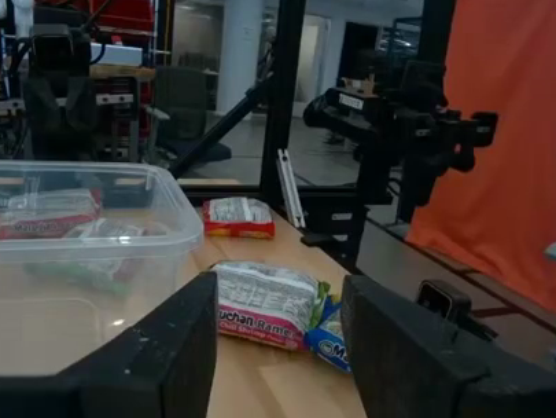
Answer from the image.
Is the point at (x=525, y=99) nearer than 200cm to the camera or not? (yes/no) no
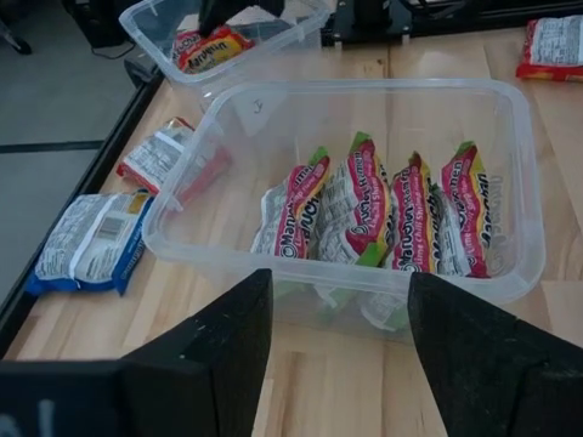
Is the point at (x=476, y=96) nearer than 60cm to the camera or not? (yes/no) yes
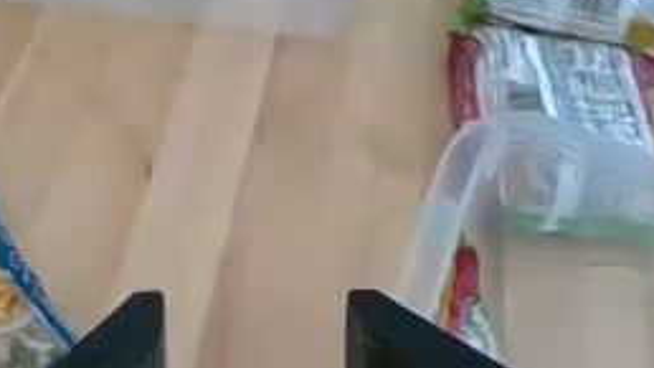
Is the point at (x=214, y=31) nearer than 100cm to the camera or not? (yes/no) yes
